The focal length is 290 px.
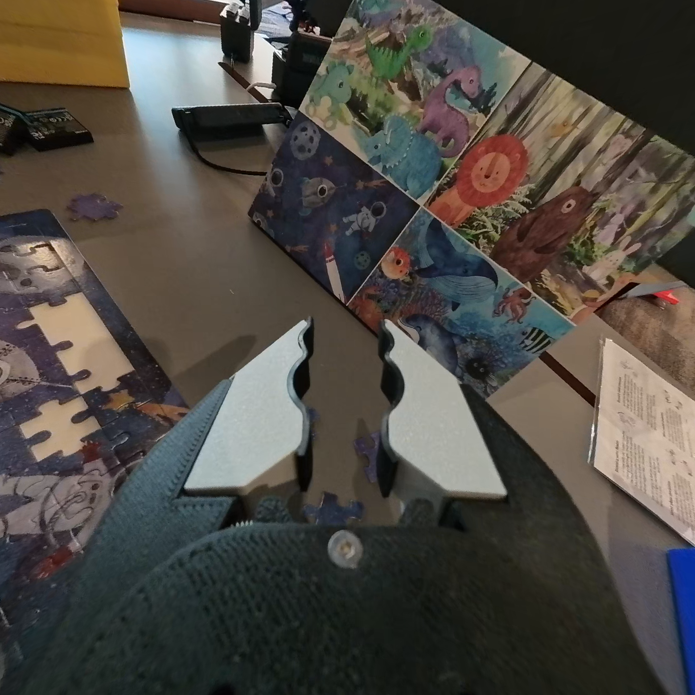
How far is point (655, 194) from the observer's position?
0.186 metres

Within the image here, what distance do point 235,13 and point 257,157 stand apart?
0.336 metres

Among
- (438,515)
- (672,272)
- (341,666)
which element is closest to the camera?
(341,666)

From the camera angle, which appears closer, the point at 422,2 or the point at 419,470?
the point at 419,470

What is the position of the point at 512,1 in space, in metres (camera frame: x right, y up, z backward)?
(0.113, 0.237, -0.200)

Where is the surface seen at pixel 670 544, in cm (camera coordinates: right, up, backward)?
(28.8, -17.5, -26.0)

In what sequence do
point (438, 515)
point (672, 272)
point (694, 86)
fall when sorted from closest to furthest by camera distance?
point (438, 515) < point (694, 86) < point (672, 272)

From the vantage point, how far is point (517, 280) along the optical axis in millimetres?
226

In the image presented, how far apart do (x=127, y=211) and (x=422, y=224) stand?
27.2 cm

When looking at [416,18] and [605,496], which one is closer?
[416,18]

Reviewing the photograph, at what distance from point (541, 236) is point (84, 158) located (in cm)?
42.7

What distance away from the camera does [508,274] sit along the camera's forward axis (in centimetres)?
22.8

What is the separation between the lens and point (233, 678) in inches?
1.48

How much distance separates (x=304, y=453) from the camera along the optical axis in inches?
2.84

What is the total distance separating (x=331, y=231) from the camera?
0.280m

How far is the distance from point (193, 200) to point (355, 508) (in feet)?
1.086

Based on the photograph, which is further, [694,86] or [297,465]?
[694,86]

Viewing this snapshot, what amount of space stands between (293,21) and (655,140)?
2962mm

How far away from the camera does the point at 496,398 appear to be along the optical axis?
291 mm

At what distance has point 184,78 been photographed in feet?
1.427

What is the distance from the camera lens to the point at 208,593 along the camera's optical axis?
45mm

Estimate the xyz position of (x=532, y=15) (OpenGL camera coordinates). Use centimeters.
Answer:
(12.5, 22.5, -19.8)

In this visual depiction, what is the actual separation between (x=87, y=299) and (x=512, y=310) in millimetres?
326
